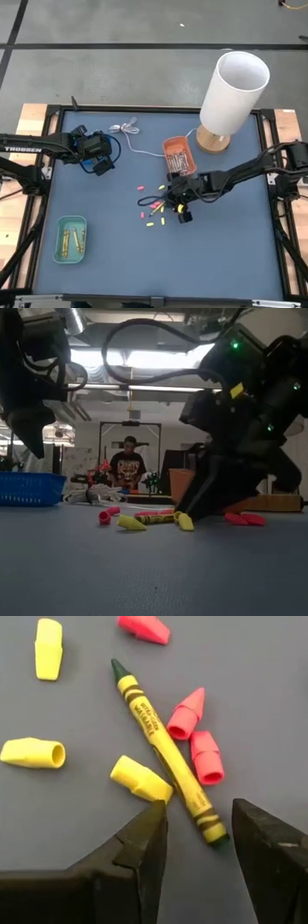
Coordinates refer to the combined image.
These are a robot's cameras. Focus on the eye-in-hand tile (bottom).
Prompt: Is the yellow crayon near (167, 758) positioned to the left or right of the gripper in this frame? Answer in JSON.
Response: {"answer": "left"}

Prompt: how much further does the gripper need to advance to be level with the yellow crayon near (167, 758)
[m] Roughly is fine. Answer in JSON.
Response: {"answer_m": 0.01}

